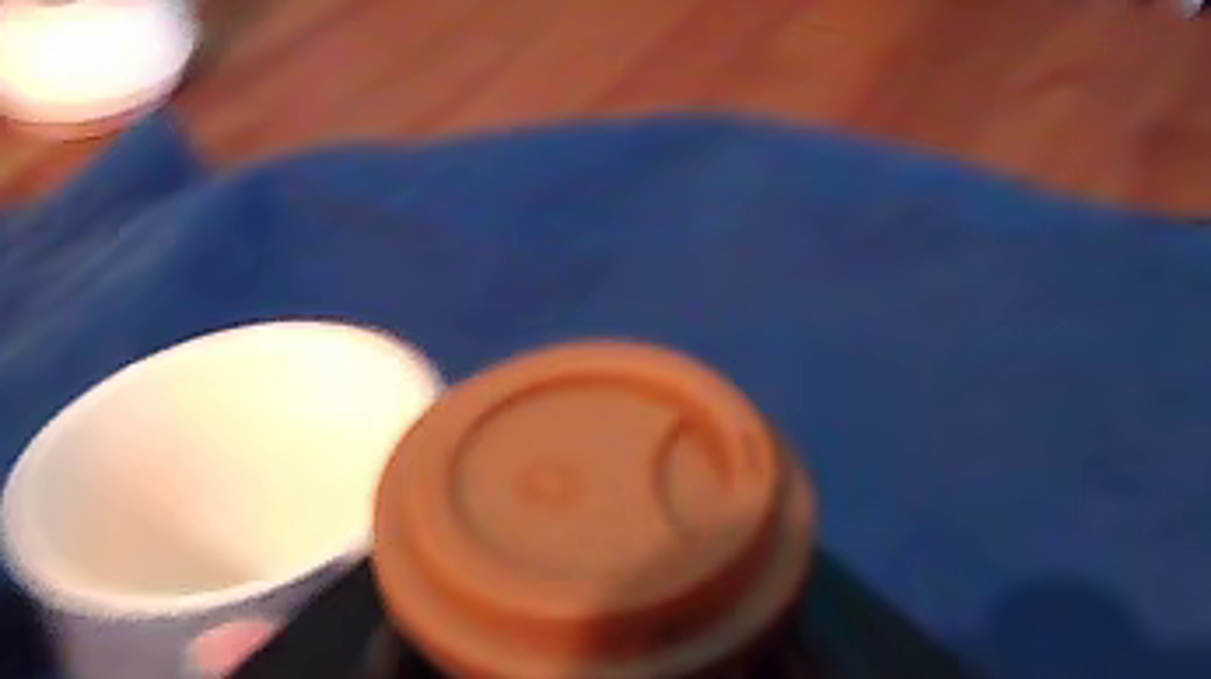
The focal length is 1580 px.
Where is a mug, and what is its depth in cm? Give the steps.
Location: (215, 502)
Edges: (44, 622), (390, 338)
Size in pixels = sqrt((390 - 44)^2 + (622 - 338)^2) = 448 px
Physical size ≈ 8.6 cm
Distance from the camera = focal length * physical size / size in pixels = 1580 * 8.6 / 448 = 30.3 cm
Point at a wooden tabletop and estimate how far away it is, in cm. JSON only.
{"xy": [866, 68], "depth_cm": 57.9}
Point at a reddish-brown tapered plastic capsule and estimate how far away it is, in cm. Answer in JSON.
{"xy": [596, 554], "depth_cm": 9.9}
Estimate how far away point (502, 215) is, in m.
0.454
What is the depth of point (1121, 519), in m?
0.347
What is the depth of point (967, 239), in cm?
41.3
